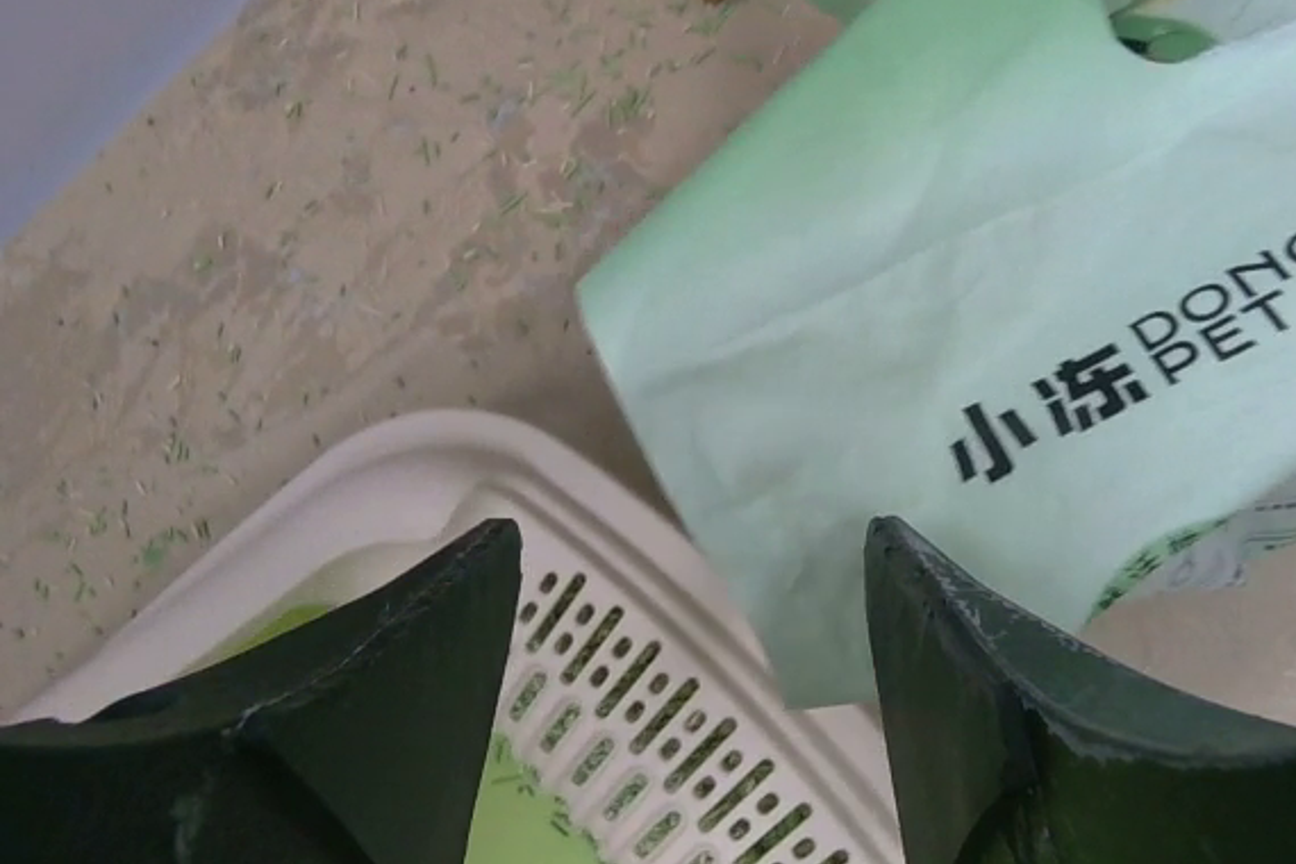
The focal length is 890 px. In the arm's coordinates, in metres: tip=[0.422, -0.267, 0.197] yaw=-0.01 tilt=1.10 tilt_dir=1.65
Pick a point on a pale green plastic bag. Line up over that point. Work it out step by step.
Pale green plastic bag: pixel (1049, 296)
Spot straight below the gripper: (709, 546)
Gap right in the image: about 0.063 m
Gap up in the image: about 0.041 m
Image right, in the arm's axes = (cos(yaw), sin(yaw)) = (cos(-0.01), sin(-0.01)) = (1.000, -0.010)
Image up, in the arm's axes = (-sin(yaw), cos(yaw)) = (0.010, 1.000)
Move = gap right * image right + gap up * image up = 0.063 * (1.000, -0.010) + 0.041 * (0.010, 1.000) = (0.063, 0.040) m
Goal = tip + move = (0.422, -0.267) + (0.063, 0.040) = (0.485, -0.227) m
Distance to move = sqrt(0.063^2 + 0.040^2) = 0.075 m
Lined up before the move (within 0.02 m)? 0.075 >= 0.02, so no
